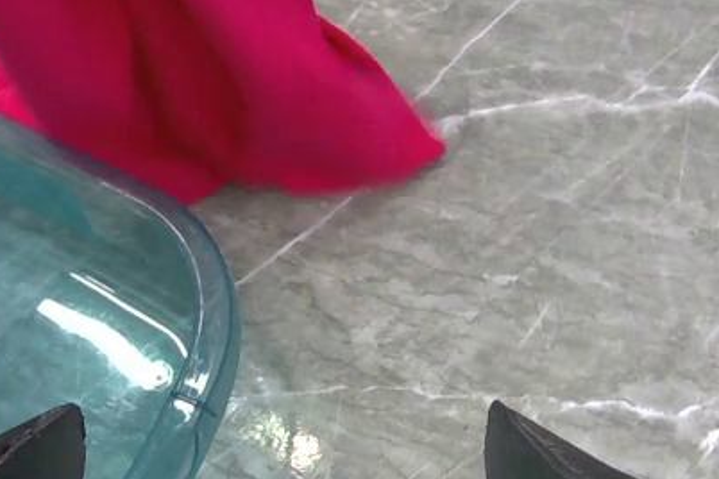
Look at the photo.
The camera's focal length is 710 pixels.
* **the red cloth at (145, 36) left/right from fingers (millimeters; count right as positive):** -70
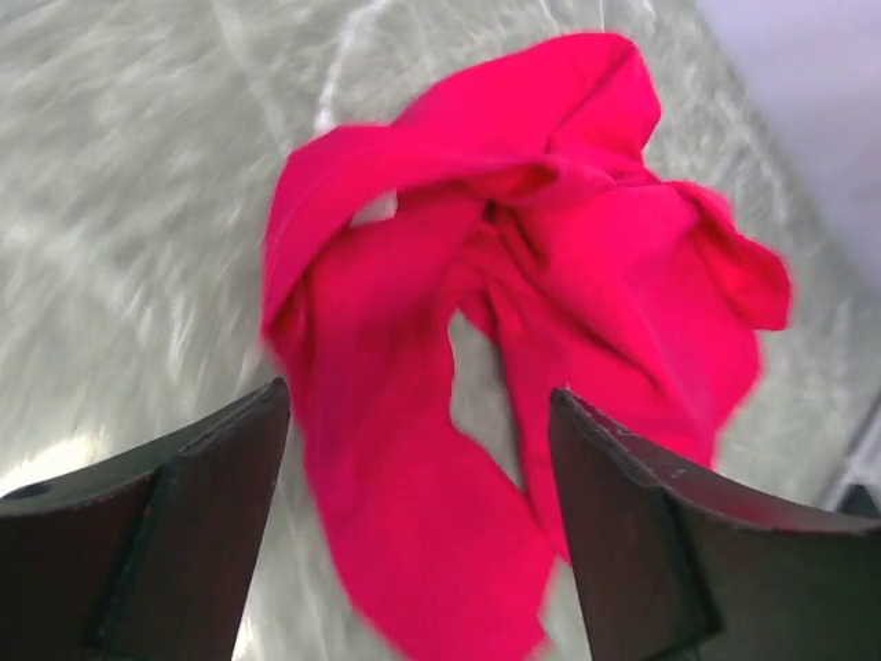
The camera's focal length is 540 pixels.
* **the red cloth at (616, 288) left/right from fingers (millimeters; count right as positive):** 92
